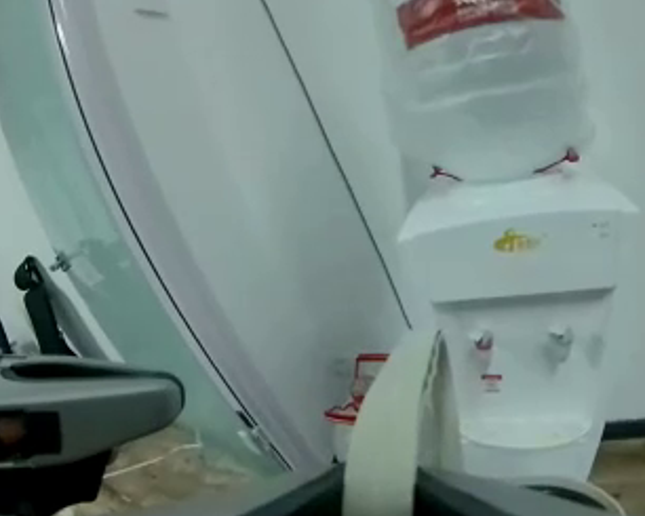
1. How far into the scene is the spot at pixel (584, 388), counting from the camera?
About 14.2 in.
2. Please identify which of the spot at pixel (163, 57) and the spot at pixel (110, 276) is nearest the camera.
The spot at pixel (163, 57).
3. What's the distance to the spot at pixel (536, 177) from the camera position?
About 13.9 in.
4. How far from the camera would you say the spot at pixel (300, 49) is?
About 23.1 in.
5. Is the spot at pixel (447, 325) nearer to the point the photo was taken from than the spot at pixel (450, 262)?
Nope.
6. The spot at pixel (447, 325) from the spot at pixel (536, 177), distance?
About 9.4 in.
